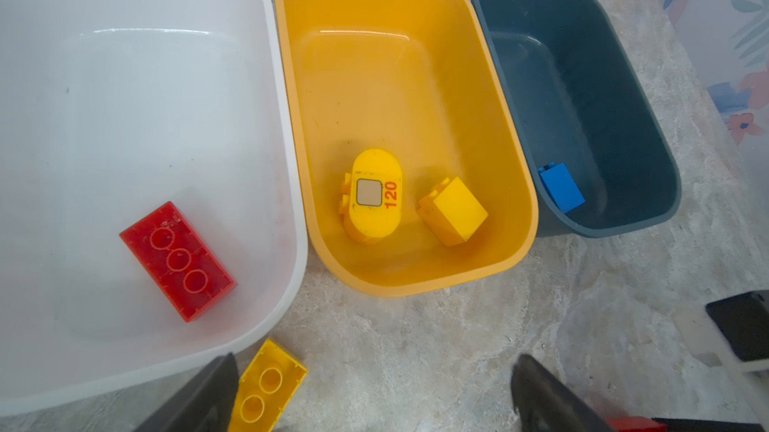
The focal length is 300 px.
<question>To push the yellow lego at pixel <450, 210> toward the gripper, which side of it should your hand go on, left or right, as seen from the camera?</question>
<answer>right</answer>
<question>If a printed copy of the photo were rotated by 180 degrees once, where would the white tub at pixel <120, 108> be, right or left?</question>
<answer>right</answer>
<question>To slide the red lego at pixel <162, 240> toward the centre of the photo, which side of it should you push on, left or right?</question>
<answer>left</answer>
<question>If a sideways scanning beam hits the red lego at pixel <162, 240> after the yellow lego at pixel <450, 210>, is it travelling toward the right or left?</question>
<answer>left</answer>
